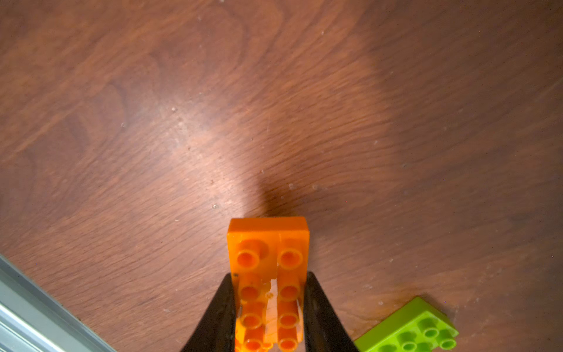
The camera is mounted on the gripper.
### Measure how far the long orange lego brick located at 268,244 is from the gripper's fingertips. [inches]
1.1in

